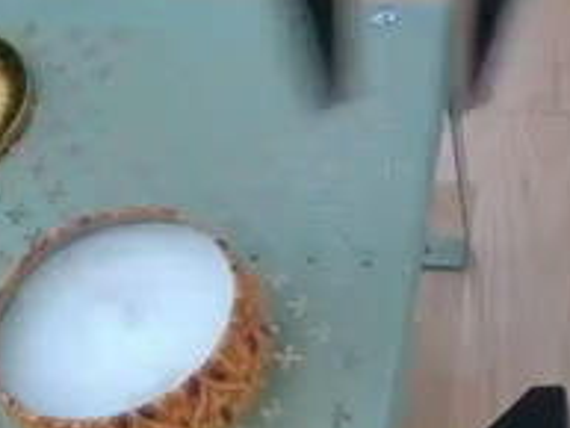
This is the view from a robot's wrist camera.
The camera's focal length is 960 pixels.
Query: Is an orange woven holder in the frame? Reply YES or NO.
Result: YES
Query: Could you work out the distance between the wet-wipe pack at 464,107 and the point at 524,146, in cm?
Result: not in this picture
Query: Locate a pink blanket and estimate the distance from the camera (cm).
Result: not in this picture
